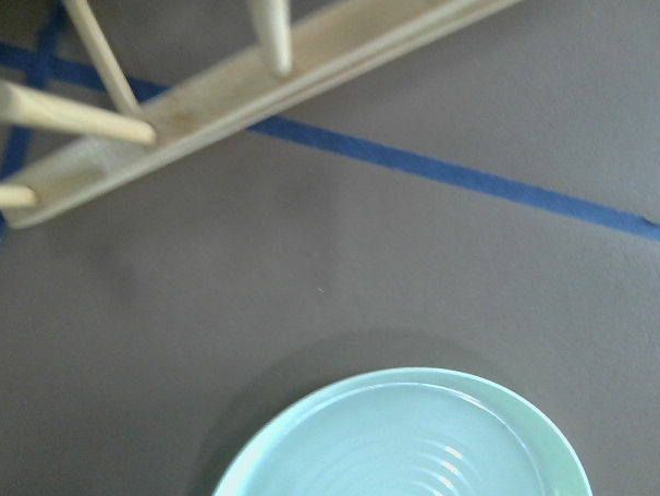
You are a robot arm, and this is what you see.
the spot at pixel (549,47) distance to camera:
10.2 in.
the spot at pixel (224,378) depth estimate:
9.8 in.
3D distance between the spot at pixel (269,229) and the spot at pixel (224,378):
3.0 in.
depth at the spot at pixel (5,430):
9.3 in.
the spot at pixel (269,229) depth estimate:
9.7 in.
